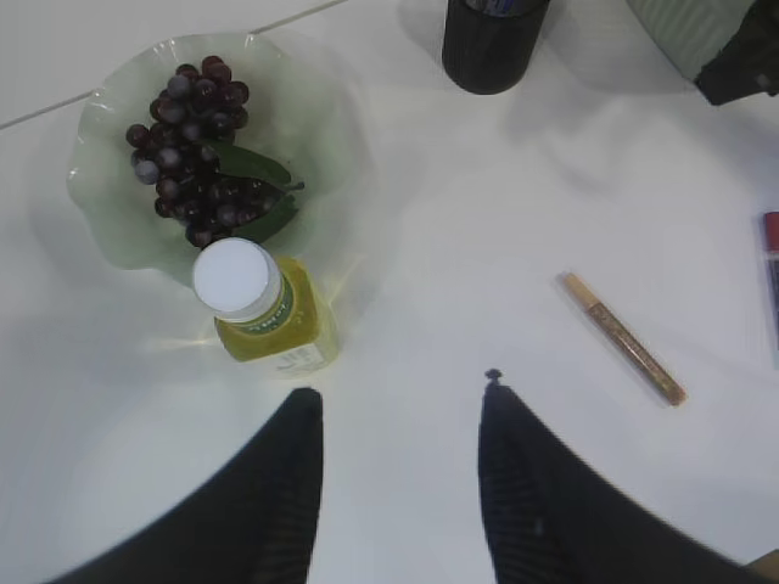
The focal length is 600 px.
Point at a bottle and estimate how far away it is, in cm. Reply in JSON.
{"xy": [274, 319], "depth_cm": 32.7}
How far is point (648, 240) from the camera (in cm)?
50.9
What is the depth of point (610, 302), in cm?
49.5
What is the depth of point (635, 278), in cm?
50.0
